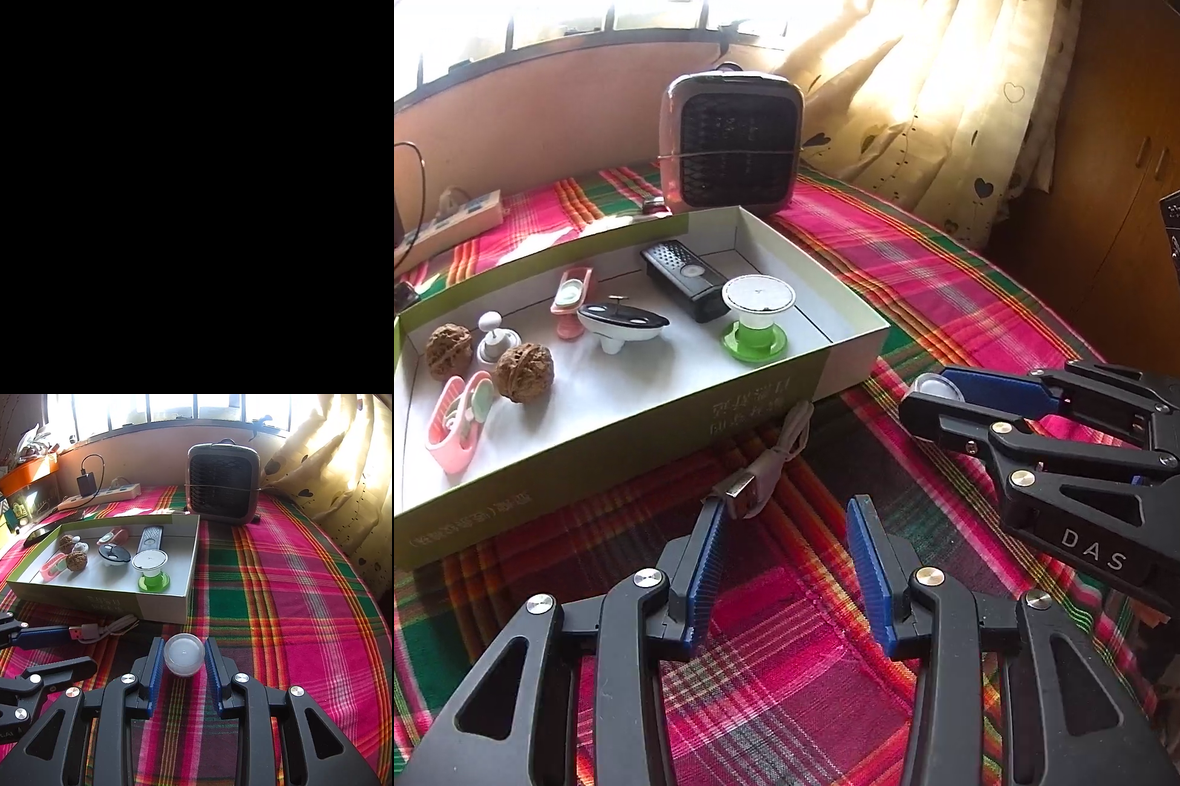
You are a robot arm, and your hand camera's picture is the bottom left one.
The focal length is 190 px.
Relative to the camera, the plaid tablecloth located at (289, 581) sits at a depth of 0.198 m.
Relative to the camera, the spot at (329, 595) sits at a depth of 0.183 m.
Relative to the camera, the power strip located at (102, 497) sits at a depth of 0.394 m.
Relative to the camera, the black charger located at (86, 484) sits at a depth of 0.384 m.
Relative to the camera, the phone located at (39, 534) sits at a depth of 0.286 m.
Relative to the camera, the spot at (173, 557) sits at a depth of 0.219 m.
